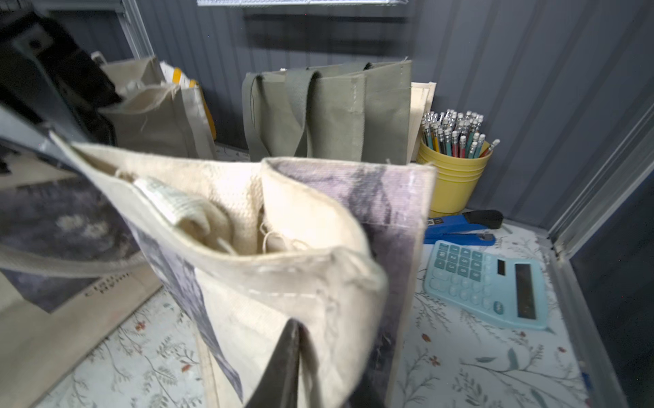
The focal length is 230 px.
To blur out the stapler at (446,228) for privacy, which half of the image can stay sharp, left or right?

Left

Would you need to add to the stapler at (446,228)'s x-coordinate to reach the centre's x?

No

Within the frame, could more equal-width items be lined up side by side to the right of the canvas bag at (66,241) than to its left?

Yes

